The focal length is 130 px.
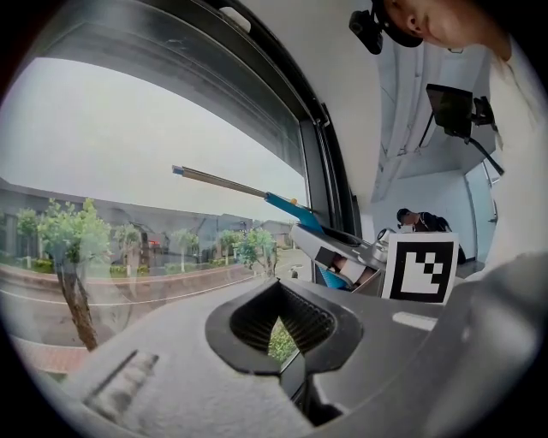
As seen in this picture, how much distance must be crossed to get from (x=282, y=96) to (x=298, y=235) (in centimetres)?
45.8

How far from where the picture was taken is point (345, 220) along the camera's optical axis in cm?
35.6

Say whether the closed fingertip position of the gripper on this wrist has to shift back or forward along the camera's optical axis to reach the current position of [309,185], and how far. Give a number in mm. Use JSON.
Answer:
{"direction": "forward", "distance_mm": 295}

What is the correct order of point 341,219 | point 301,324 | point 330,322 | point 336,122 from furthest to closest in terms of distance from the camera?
1. point 336,122
2. point 341,219
3. point 301,324
4. point 330,322

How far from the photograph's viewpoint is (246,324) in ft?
0.211

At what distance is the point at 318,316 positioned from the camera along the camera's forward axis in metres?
0.061

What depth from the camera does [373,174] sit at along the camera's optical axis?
105.0 cm

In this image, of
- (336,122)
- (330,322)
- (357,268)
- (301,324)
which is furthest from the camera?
(336,122)

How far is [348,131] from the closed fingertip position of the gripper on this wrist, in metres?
0.812

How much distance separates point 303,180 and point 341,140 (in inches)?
20.78

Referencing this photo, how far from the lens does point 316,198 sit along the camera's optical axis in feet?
1.262

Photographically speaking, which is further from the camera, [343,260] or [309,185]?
[309,185]

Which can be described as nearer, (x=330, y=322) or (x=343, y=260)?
(x=330, y=322)

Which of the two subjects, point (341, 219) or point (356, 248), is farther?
point (341, 219)

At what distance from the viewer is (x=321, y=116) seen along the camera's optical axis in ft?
1.245

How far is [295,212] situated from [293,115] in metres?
0.445

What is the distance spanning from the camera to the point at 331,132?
409mm

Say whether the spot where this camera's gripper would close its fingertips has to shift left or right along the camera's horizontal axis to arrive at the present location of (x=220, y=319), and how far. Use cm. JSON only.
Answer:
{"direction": "left", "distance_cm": 3.6}

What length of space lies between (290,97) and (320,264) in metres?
0.496

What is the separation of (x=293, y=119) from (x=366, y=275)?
1.711 ft

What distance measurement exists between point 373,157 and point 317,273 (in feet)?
3.208

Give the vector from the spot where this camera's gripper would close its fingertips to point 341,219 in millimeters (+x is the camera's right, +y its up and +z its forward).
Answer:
(179, 44, 233)

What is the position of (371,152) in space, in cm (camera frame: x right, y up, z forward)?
(68.3, 45.2, 74.3)

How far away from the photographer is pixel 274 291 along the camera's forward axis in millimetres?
91

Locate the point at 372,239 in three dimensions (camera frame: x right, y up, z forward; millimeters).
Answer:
(1926, -460, 2208)

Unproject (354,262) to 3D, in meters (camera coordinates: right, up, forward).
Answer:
(0.077, -0.045, 0.111)

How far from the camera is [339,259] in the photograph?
4.81 inches
